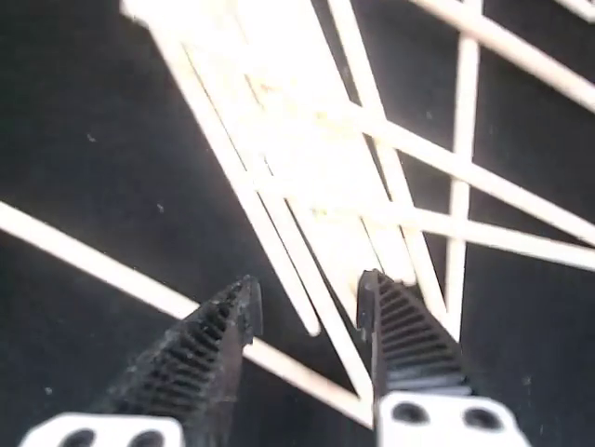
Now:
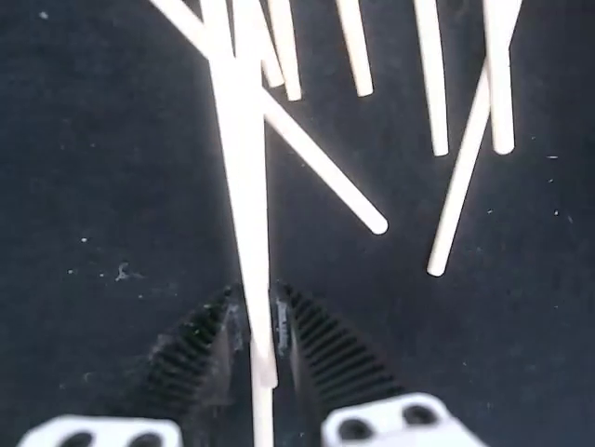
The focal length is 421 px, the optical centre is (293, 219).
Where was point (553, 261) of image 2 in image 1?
out of view
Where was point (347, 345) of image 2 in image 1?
on the gripper
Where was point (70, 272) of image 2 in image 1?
out of view
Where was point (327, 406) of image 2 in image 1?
on the gripper
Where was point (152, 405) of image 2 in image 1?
on the gripper
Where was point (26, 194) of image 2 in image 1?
out of view
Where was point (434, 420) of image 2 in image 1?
on the gripper
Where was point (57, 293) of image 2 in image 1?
out of view
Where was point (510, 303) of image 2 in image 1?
out of view
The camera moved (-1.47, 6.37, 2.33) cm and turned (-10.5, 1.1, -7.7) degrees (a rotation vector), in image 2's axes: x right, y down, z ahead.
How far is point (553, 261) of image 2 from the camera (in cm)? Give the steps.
Same point in image 1: out of view, so can't triangulate
Depth ≈ 17.2 cm
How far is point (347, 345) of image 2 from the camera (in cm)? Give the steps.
Same point in image 1: it moves with the camera, so can't triangulate
Depth ≈ 9.9 cm
